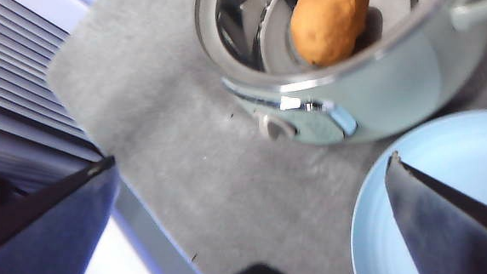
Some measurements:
Input: The potato stays where it is. Does the plate at (x=466, y=149) need to be moved left or right to reach it? Return JSON.
Output: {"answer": "left"}
Input: Picture-wise, does getting the potato to the plate at (x=466, y=149) require moving it down or up? Return JSON.
Output: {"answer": "down"}
